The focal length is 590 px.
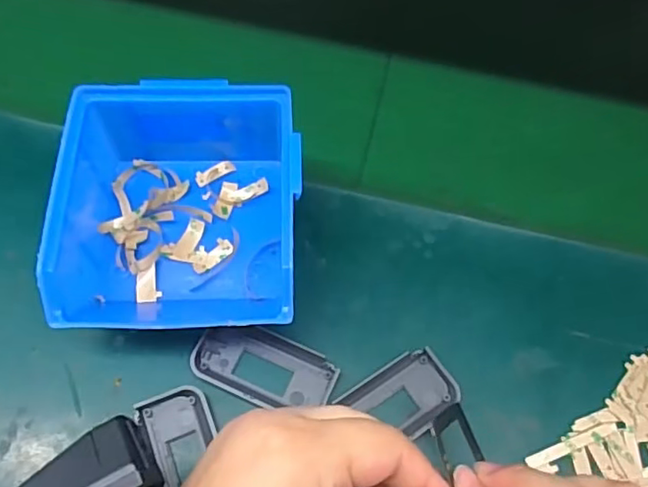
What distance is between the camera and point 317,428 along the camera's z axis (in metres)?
0.205

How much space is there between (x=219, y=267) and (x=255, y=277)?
22 millimetres

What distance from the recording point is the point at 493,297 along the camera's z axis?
0.348m

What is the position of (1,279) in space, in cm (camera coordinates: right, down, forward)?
(-18.3, 2.0, 33.7)

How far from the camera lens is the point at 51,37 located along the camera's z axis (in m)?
0.448

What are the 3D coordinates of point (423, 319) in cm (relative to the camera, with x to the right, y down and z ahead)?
(5.7, 4.4, 34.1)

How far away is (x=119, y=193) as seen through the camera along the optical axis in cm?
36.2

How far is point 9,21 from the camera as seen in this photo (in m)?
0.455

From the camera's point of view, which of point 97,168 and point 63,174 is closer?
point 63,174

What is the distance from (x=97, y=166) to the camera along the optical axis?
1.130 feet

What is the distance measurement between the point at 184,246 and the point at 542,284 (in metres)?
0.214

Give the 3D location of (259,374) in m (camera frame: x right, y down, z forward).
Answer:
(-0.035, 0.071, 0.321)

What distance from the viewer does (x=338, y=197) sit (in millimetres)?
374

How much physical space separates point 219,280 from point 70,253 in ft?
0.267

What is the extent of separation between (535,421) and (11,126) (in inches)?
14.34

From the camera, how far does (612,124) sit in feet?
1.443

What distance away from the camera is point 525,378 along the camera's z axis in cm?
32.7

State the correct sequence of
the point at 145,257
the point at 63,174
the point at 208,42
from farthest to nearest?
the point at 208,42
the point at 145,257
the point at 63,174

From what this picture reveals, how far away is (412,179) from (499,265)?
8.7 cm

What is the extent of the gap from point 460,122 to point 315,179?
120 mm

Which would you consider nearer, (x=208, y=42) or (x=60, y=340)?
(x=60, y=340)

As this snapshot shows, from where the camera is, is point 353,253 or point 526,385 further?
point 353,253

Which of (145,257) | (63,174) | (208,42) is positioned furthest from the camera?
(208,42)
